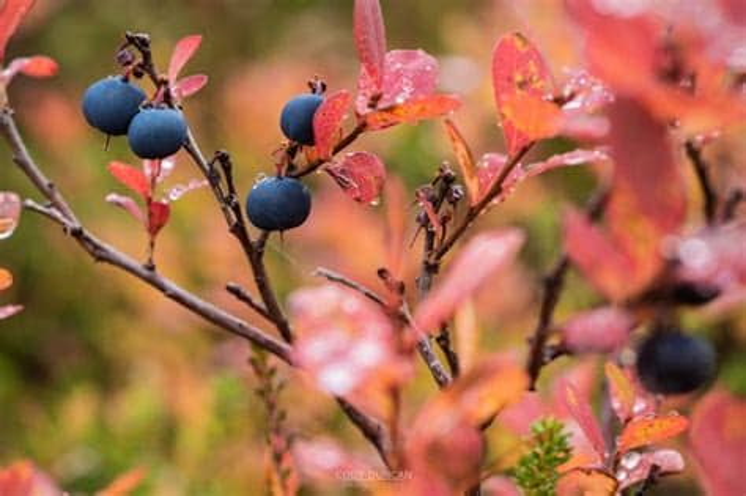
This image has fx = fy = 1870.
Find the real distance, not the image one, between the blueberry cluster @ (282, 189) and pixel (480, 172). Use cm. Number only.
2.8
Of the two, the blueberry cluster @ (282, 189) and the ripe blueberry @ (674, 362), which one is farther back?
blueberry cluster
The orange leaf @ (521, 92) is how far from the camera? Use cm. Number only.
23.3
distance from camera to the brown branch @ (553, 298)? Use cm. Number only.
21.3
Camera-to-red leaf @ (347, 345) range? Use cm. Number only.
20.8
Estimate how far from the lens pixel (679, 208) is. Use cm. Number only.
19.9
